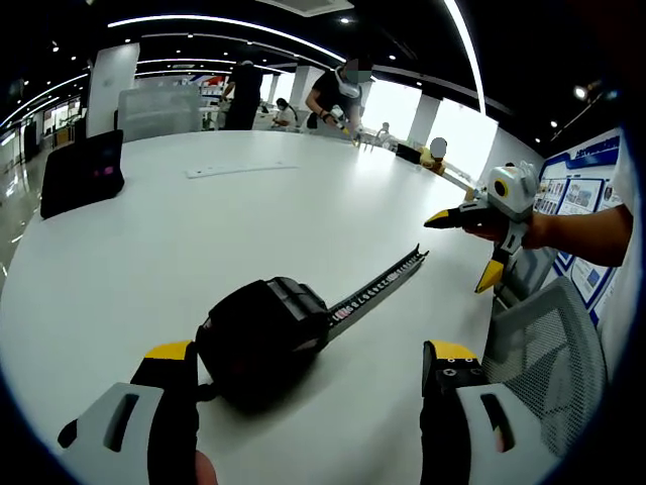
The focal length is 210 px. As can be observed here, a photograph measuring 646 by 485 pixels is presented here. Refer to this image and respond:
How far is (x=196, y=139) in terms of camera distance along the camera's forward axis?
0.67 metres

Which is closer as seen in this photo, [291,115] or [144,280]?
[144,280]

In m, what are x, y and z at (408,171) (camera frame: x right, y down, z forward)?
(0.550, -0.453, 1.170)

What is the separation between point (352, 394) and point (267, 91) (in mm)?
7376

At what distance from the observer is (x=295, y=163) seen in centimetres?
62.9

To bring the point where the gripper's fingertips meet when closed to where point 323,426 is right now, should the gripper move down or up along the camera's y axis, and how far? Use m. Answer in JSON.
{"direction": "down", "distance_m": 0.079}

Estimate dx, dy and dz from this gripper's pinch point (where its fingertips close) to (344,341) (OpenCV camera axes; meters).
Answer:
(0.022, 0.034, 0.076)

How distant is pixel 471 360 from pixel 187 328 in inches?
8.22

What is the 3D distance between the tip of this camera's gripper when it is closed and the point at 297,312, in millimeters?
31

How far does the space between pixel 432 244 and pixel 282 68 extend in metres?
7.11

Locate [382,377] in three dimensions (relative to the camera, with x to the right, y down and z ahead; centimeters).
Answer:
(6.0, 12.3, 16.6)

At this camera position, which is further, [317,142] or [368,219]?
[317,142]

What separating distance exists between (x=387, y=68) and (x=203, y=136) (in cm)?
550.7

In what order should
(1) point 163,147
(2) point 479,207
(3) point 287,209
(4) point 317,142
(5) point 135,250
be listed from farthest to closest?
(4) point 317,142
(1) point 163,147
(3) point 287,209
(2) point 479,207
(5) point 135,250

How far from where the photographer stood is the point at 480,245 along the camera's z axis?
52.0 cm

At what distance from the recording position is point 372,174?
78.3cm

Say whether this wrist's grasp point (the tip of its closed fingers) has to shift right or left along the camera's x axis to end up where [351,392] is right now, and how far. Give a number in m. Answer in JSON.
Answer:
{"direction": "right", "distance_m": 0.025}

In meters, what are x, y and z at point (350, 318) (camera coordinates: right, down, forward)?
(0.033, 0.073, 0.205)

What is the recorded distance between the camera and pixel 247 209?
1.116 ft

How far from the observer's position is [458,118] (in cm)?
356.4

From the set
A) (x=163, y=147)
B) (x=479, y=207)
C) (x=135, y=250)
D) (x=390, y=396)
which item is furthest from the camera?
(x=163, y=147)

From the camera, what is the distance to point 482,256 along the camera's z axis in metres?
0.46

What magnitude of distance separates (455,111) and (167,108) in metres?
5.53

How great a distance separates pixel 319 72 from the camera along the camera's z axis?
4.54m

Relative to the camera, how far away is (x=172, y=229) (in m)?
0.25

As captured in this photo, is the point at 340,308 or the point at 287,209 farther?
the point at 287,209

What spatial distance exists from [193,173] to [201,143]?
1.098ft
